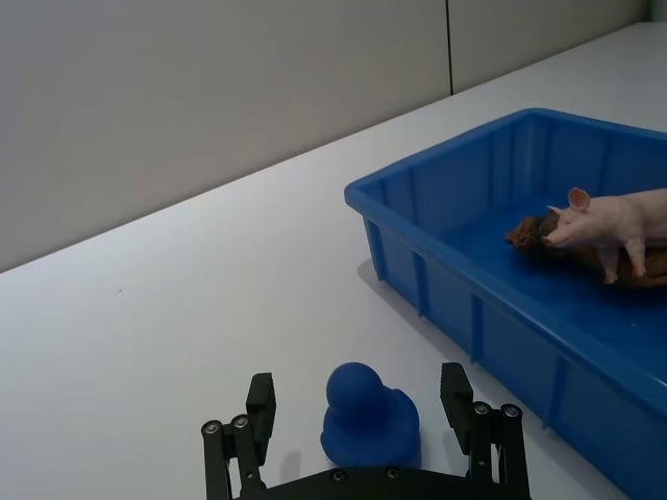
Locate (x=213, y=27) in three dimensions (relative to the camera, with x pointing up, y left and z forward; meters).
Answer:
(0.230, 0.130, 0.434)

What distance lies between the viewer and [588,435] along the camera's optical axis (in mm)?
162

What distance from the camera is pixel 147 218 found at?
0.456m

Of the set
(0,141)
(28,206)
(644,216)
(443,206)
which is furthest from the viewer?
(28,206)

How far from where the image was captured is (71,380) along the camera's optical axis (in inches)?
10.62

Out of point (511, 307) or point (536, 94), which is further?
point (536, 94)

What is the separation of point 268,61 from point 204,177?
15.5 cm

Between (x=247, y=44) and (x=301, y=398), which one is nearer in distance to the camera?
(x=301, y=398)

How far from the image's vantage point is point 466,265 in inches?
7.16

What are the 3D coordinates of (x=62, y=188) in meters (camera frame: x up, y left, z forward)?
(0.058, 0.286, 0.426)

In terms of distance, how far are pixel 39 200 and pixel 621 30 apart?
3.016 feet

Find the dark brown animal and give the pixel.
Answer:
(536, 230)

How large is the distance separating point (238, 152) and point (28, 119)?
208 mm

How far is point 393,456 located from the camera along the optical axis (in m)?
0.170

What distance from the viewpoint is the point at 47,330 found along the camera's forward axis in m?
0.319

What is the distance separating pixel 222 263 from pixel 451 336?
0.673 feet

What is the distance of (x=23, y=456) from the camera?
0.749ft

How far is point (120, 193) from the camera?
45.5 centimetres
